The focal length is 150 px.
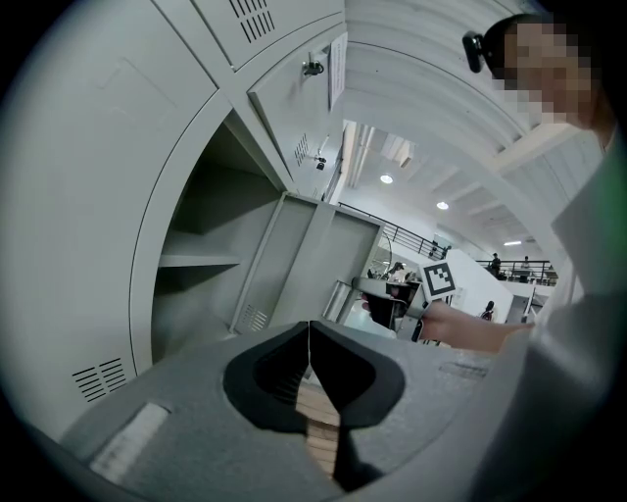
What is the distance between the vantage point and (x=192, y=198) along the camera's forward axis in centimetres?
42.2

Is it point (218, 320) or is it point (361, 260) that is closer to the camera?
point (361, 260)

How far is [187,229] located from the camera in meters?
0.42

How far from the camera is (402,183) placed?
510.5 centimetres

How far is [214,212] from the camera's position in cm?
40.6

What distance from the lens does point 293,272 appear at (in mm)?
348

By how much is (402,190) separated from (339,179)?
2.65m

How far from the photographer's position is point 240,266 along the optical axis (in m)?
0.39

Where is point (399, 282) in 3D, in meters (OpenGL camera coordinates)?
(0.159, -0.062, -0.243)

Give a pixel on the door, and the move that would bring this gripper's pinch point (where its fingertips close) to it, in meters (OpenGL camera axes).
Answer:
(304,264), offset (-0.026, 0.017, -0.232)

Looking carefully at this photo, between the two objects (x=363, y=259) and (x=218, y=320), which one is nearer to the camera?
(x=363, y=259)

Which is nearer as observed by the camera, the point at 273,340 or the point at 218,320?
the point at 273,340

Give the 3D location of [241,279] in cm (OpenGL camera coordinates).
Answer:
(-19.7, -8.7, -38.4)

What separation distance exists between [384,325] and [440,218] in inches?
293.78

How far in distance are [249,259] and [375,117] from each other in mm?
1624

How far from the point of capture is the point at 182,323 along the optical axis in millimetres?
392

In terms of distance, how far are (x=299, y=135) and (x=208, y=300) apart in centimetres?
52.1

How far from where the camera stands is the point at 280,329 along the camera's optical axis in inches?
3.47
